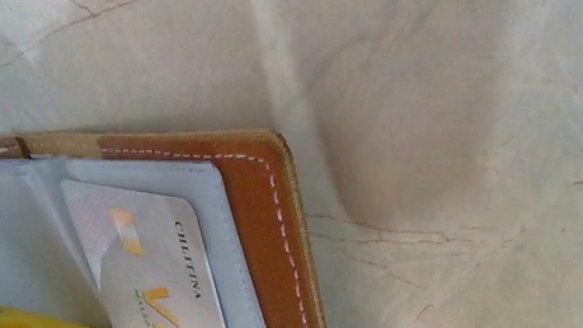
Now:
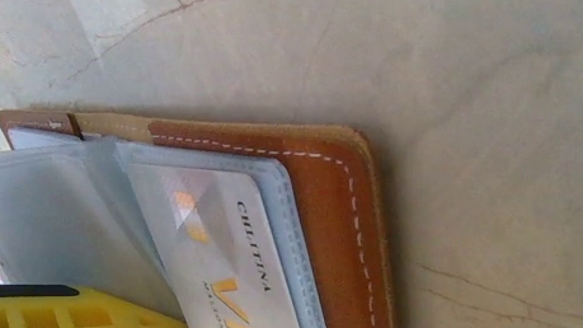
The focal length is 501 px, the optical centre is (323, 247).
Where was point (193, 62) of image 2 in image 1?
[103, 63]
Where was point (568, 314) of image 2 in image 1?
[404, 231]
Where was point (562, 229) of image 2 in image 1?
[391, 166]
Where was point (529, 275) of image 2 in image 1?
[375, 205]
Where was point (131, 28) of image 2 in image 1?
[43, 35]
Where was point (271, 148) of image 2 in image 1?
moved
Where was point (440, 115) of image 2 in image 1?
[302, 90]
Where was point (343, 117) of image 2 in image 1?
[232, 99]
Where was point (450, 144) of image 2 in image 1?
[311, 112]
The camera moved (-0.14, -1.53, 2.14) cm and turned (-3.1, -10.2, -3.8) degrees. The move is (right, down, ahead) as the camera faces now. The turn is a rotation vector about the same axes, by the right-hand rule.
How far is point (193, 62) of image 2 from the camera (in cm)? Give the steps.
Same point in image 1: (103, 63)
Lens distortion: small
Corrected for the turn = (103, 63) rotated by (3.1, 10.2, 3.8) degrees = (212, 32)
Disparity in y = 32 - 62 = -30 px
Pixels from centre = 32 - 247 = -215 px
Depth = (focal length * move down - pixels from centre * move ahead) / disparity = (501 * (-1.53) - (-215) * 2.14) / (-30) = (-766.53 - (-460.1)) / (-30) = -306.43 / (-30) = 10.2 cm
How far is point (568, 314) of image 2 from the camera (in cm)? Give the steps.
Same point in image 1: (404, 231)
Lens distortion: small
Corrected for the turn = (404, 231) rotated by (3.1, 10.2, 3.8) degrees = (501, 211)
Disparity in y = 211 - 314 = -103 px
Pixels from centre = 211 - 247 = -36 px
Depth = (focal length * move down - pixels from centre * move ahead) / disparity = (501 * (-1.53) - (-36) * 2.14) / (-103) = (-766.53 - (-77.04)) / (-103) = -689.49 / (-103) = 6.7 cm
